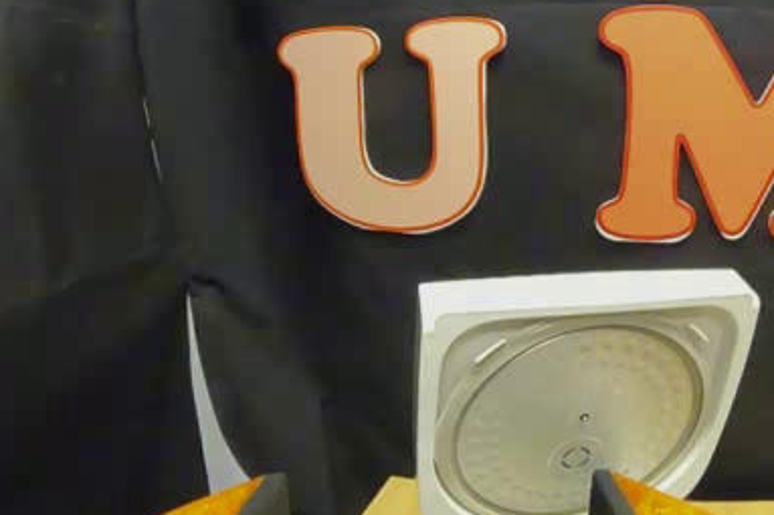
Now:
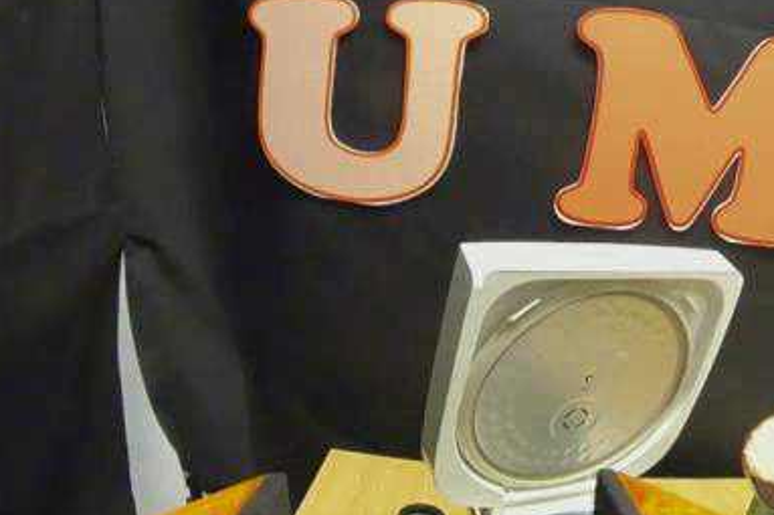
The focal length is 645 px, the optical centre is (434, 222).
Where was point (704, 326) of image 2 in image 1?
[718, 352]
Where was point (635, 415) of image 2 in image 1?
[649, 450]
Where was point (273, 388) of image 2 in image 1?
[346, 417]
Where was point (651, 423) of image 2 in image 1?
[672, 456]
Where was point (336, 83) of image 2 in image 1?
[367, 114]
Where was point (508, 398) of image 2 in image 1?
[492, 439]
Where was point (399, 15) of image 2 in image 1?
[417, 39]
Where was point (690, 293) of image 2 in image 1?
[693, 321]
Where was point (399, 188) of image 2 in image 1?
[439, 215]
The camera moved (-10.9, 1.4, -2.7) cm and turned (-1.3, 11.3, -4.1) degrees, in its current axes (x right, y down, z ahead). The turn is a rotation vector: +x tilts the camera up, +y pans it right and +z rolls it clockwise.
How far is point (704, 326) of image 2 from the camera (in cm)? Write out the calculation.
Match in image 1: (718, 352)
Lens distortion: too large to triangulate
Estimated depth ≈ 47.6 cm
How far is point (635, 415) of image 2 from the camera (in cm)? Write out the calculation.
Match in image 1: (649, 450)
Lens distortion: too large to triangulate
Estimated depth ≈ 50.9 cm
